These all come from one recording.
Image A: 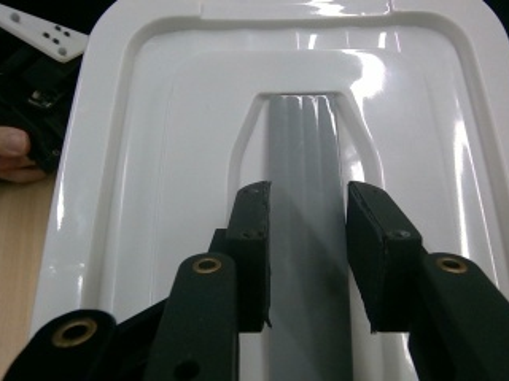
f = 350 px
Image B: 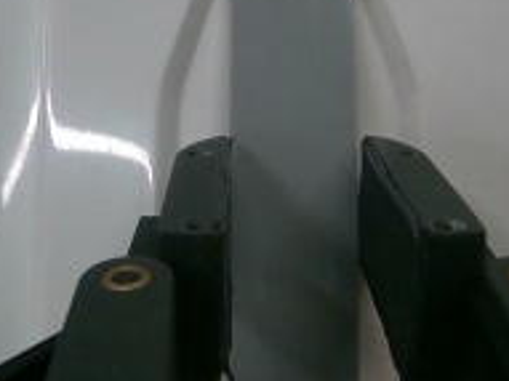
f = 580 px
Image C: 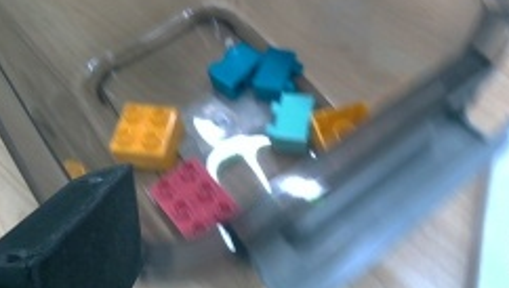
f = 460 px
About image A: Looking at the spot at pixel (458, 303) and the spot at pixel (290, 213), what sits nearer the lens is the spot at pixel (458, 303).
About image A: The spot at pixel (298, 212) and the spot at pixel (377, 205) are 2.9cm apart.
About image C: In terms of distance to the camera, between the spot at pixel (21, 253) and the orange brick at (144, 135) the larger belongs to the orange brick at (144, 135).
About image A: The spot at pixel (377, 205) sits 8.7cm from the camera.
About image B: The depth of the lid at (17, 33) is 13.5cm.
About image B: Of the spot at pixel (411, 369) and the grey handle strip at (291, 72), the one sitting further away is the grey handle strip at (291, 72).
